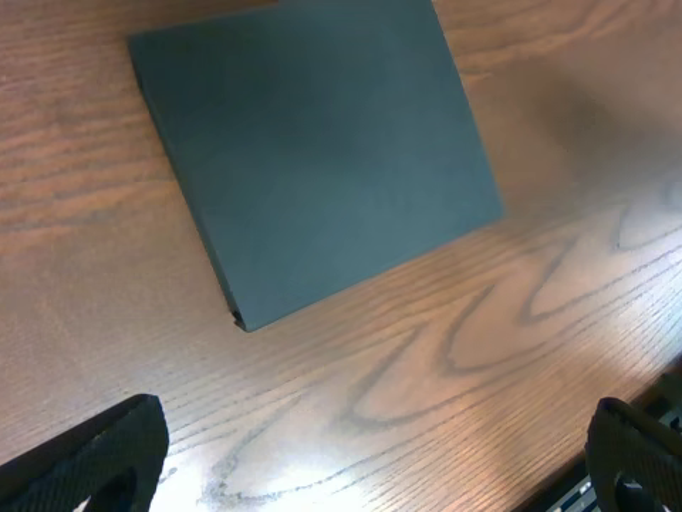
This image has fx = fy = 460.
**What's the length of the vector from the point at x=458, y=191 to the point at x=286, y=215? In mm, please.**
123 mm.

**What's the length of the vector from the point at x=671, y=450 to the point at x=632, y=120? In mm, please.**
536 mm.

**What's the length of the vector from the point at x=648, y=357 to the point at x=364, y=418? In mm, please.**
336 mm.

